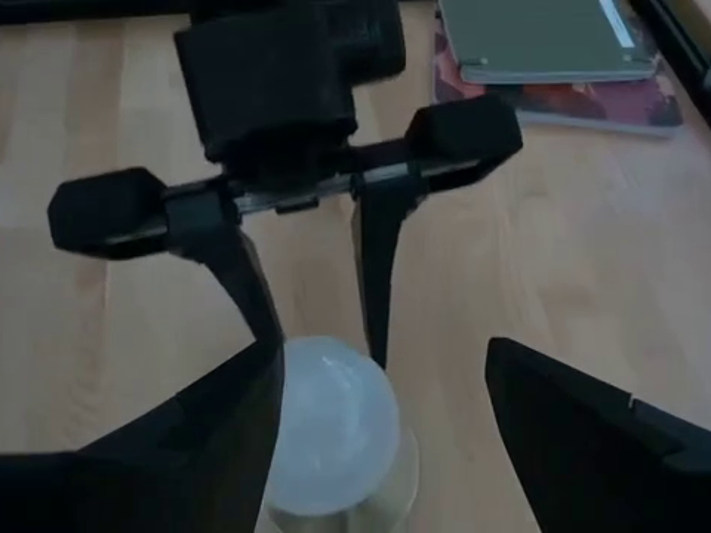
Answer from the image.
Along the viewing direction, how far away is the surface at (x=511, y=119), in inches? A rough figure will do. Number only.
8
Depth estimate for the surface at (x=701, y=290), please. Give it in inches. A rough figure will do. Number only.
14
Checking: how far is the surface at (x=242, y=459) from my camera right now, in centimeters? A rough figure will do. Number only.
8
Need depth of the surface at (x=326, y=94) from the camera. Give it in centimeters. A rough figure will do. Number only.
14
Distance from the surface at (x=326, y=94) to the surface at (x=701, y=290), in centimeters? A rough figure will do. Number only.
35
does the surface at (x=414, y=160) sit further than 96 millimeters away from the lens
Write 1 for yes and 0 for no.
1
